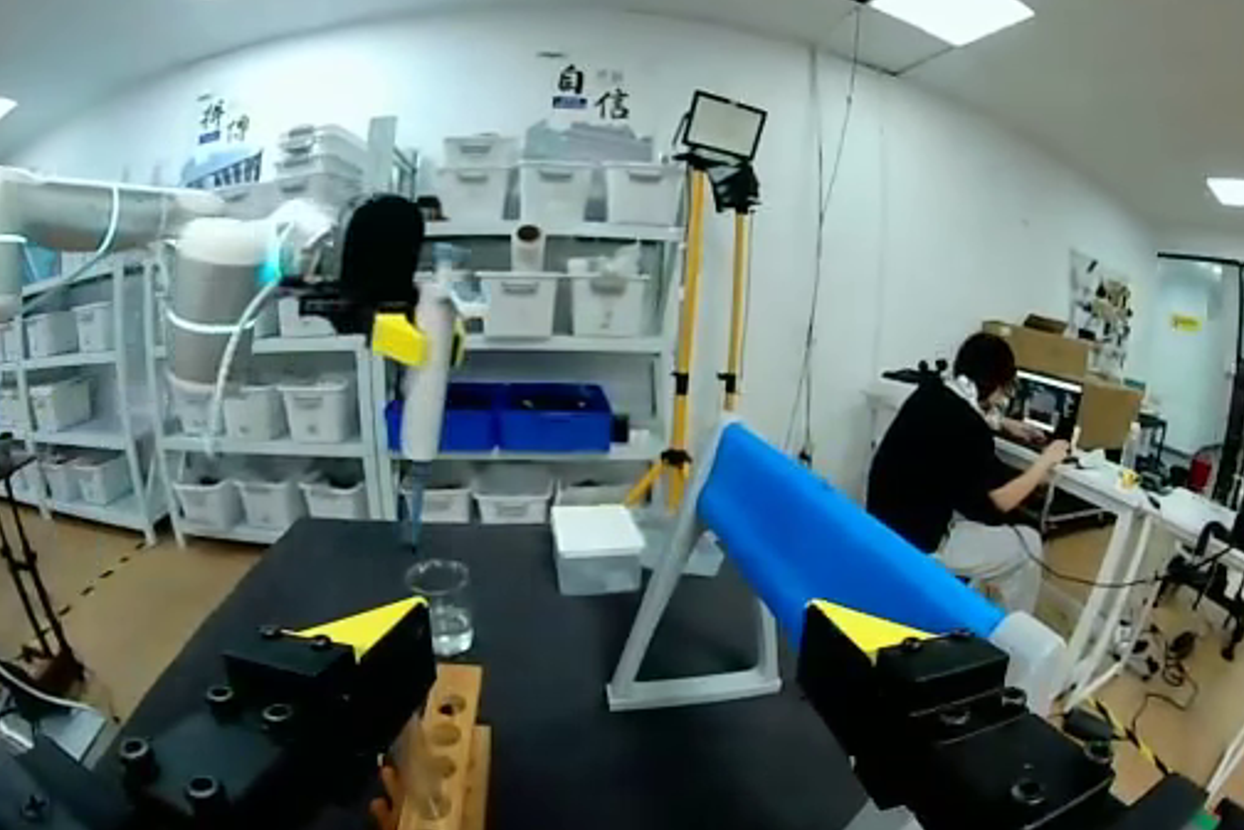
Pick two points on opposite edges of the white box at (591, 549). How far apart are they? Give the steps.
Real size ≈ 10.2 cm
Opposite edges: (557, 551), (643, 548)
Size in the image = √((643 - 557)² + (551 - 548)²) = 86 px
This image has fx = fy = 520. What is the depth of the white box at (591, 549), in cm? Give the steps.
Distance = focal length × real size / size in the image = 520 × 10.2 / 86 = 61.7 cm
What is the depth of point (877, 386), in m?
2.261
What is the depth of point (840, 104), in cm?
227.1
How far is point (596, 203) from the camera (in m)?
1.878
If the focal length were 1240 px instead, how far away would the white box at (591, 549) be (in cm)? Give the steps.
Distance = focal length × real size / size in the image = 1240 × 10.2 / 86 = 147.1 cm
